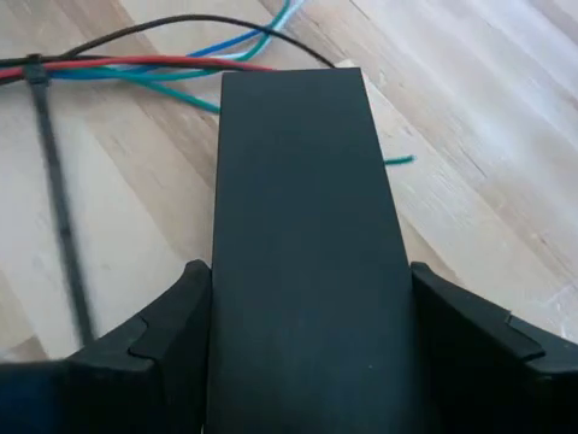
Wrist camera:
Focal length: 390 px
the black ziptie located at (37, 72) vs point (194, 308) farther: the black ziptie located at (37, 72)
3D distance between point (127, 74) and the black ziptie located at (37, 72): 0.031 m
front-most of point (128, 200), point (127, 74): point (128, 200)
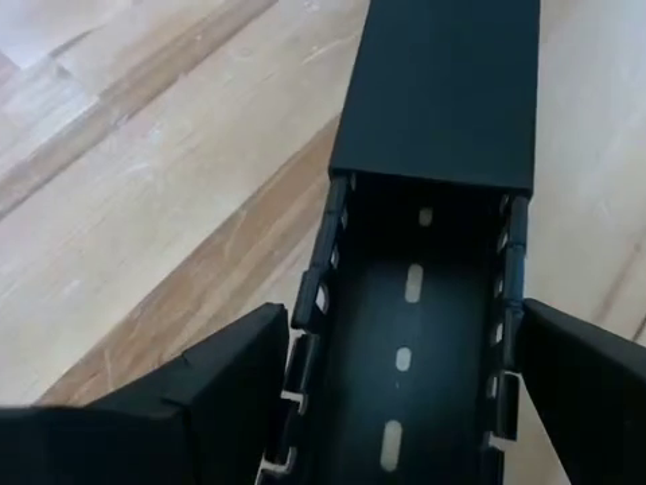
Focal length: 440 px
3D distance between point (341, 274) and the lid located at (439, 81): 0.055 m
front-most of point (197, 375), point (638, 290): point (197, 375)
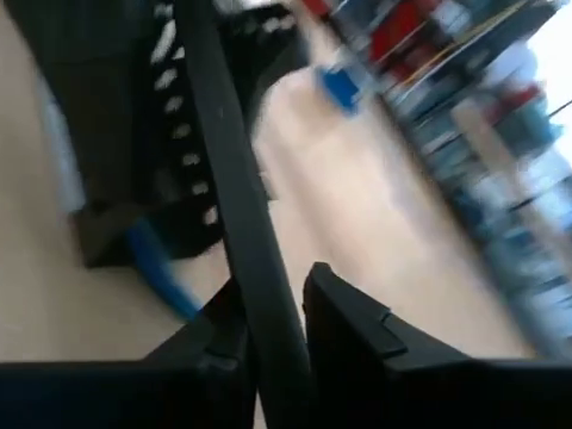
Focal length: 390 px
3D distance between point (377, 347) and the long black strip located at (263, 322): 0.026 m
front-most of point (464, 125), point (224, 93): point (224, 93)
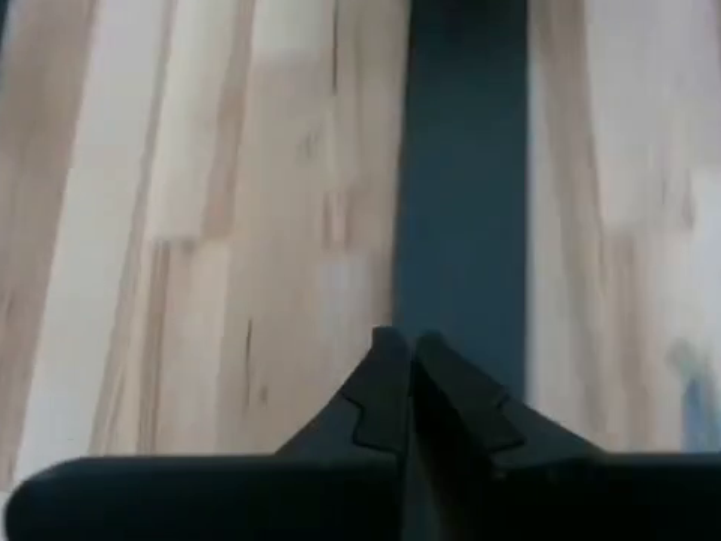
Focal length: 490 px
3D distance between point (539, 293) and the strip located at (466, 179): 0.063 m
